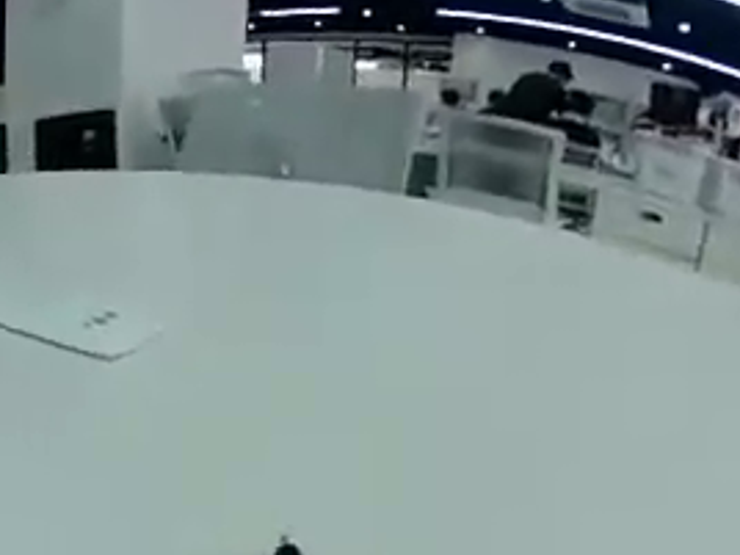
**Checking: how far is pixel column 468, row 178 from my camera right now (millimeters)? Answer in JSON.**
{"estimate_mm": 2200}

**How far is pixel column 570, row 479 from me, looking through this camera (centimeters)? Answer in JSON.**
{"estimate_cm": 21.3}

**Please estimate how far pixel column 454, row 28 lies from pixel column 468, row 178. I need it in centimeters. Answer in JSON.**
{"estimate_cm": 421.9}

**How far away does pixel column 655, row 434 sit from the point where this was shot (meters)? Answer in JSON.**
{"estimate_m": 0.256}

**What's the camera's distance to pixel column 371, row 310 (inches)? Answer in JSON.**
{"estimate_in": 14.6}

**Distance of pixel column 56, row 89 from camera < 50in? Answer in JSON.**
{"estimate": false}

